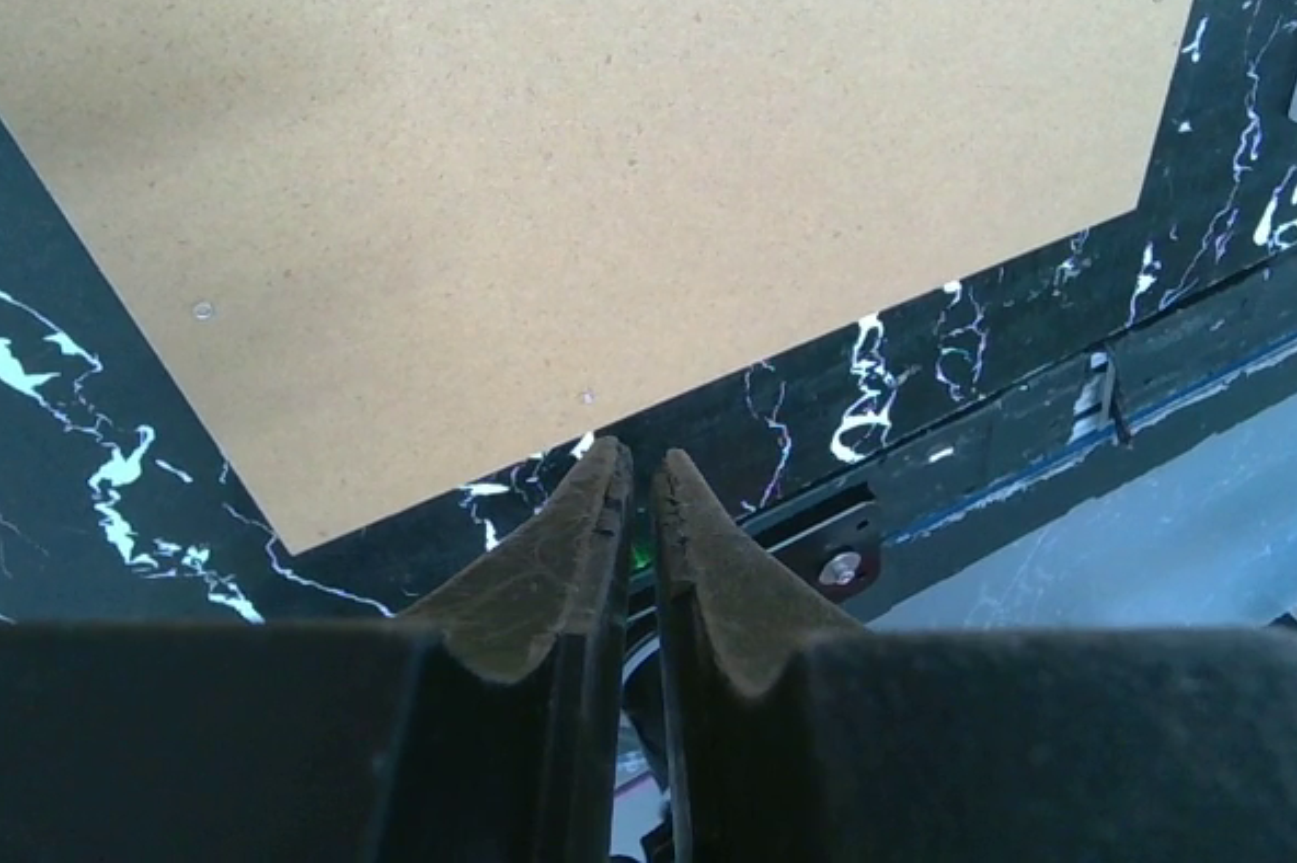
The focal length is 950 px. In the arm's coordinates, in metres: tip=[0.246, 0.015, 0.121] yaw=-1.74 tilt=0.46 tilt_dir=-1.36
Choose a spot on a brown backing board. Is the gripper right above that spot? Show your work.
Brown backing board: at (551, 101)
Going straight down, the gripper lands at: (461, 164)
Gap right in the picture ≈ 0.022 m
Gap up in the picture ≈ 0.011 m
Picture right, in the arm's axes = (cos(yaw), sin(yaw)) = (cos(-1.74), sin(-1.74)) = (-0.168, -0.986)
Picture up, in the arm's axes = (-sin(yaw), cos(yaw)) = (0.986, -0.168)
Move = gap right × picture right + gap up × picture up = 0.022 × (-0.168, -0.986) + 0.011 × (0.986, -0.168) = (0.007, -0.024) m
Goal = tip + move = (0.246, 0.015) + (0.007, -0.024) = (0.253, -0.009) m
Distance to move = √(0.007² + (-0.024)²) = 0.025 m
Lined up (within 0.02 m)? 0.025 ≥ 0.02, so no
